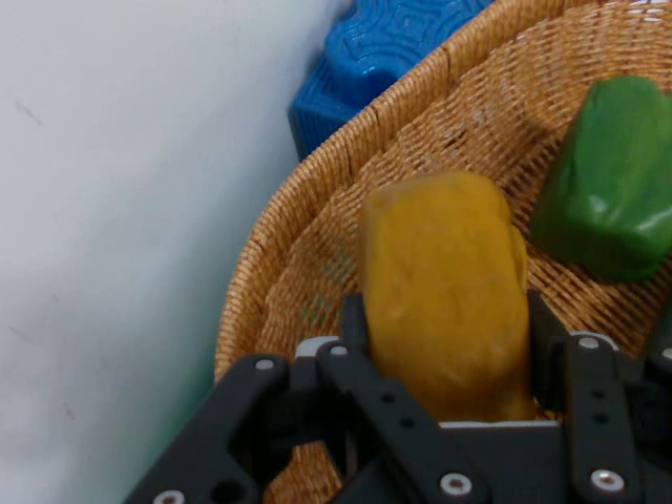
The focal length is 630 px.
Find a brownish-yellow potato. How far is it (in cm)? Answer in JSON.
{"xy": [444, 257], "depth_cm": 17.2}
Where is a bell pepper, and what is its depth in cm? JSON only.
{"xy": [603, 214], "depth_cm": 27.5}
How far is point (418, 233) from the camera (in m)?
0.177
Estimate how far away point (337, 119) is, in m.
0.536
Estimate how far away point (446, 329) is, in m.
0.162
